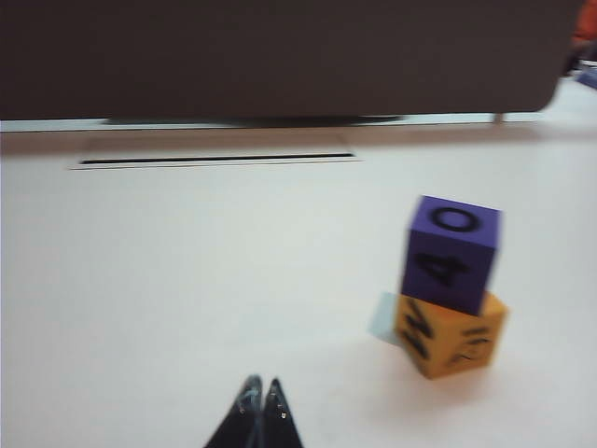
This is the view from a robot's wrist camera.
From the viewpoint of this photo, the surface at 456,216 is 270 millimetres away.
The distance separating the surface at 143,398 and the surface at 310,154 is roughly 439 millimetres.
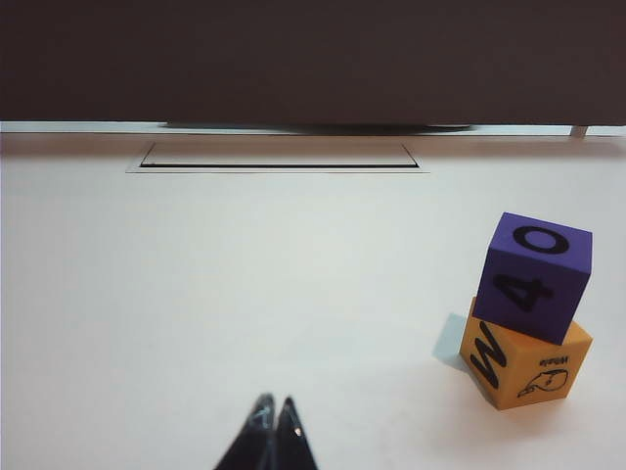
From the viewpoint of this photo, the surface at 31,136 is 679 millimetres away.
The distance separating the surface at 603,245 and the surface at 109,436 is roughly 469 millimetres.
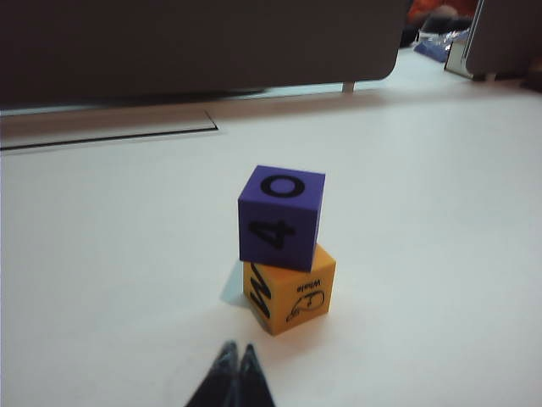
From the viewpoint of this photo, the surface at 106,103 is 686 millimetres away.
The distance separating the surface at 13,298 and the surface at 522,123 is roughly 797 millimetres.
